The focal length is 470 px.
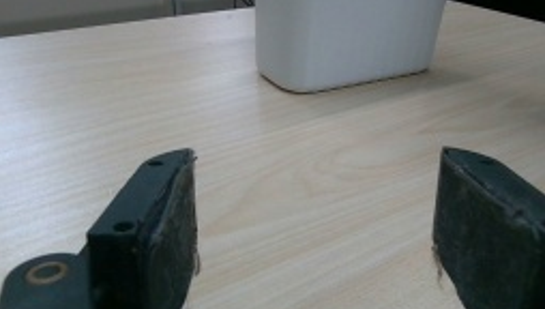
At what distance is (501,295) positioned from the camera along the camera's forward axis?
7.7cm

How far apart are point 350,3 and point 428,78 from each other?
0.106 m

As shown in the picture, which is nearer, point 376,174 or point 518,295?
point 518,295

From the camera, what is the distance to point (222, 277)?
0.591ft

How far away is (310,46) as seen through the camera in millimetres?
315

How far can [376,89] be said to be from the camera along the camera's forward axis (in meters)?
0.353

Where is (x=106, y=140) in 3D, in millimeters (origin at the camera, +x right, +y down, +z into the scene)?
(-95, -8, 269)

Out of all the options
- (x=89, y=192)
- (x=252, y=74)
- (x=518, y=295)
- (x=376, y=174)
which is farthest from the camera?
(x=252, y=74)

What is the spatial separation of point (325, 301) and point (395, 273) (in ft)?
0.110

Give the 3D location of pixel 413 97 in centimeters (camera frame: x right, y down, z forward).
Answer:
(10.4, -4.2, 34.2)

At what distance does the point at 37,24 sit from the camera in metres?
1.455

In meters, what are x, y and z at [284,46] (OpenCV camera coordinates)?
(0.008, -0.075, 0.323)

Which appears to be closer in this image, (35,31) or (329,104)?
(329,104)

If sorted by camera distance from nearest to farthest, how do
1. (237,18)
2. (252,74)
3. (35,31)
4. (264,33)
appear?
(264,33) < (252,74) < (237,18) < (35,31)

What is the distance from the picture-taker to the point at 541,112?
325mm

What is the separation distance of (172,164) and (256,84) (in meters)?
0.260

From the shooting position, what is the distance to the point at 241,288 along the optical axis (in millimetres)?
175

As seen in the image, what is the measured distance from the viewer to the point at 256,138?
0.915 feet

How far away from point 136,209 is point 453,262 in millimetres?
64

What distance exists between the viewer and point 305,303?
6.70 inches

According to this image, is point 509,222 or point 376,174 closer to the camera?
point 509,222

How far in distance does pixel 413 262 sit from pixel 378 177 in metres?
0.064

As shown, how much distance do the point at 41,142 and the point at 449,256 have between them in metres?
0.239
